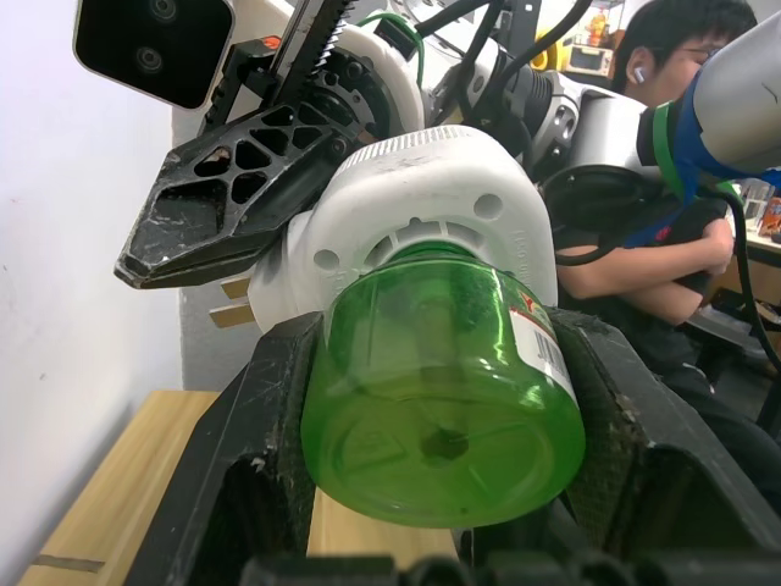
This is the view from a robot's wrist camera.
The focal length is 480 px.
Prompt: How much jaw opening does the green bottle require?
Response: 4.0 centimeters

Prompt: If I'm looking through this camera, how far away is the green bottle?
Response: 6.7 centimeters

